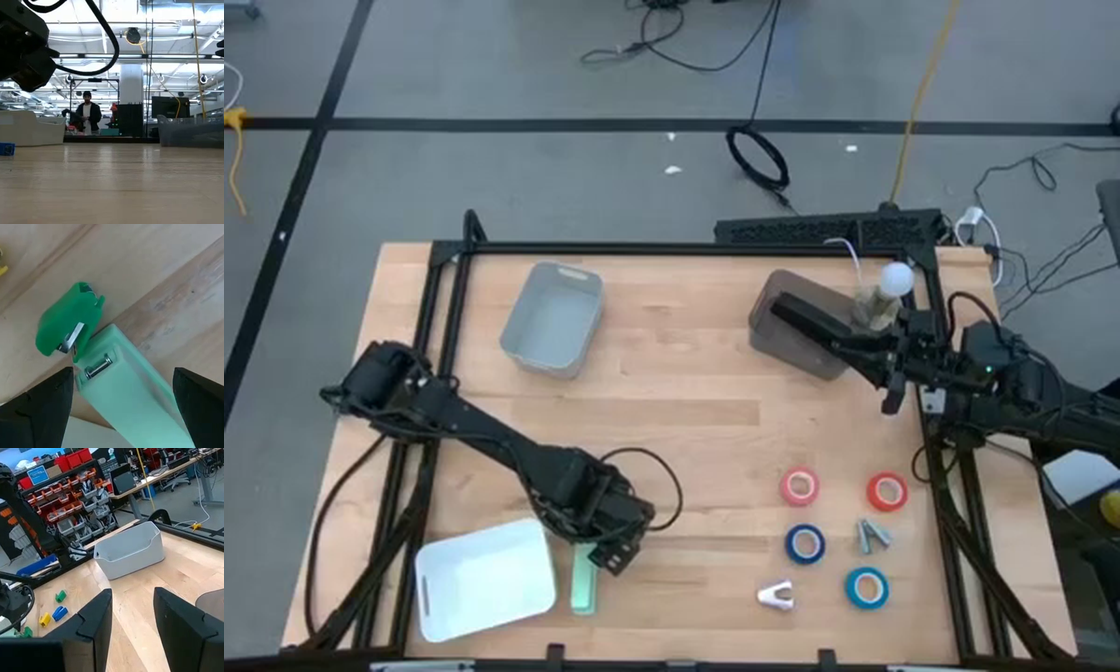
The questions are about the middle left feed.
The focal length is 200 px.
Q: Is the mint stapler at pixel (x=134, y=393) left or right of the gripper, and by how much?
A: right by 0.2 in
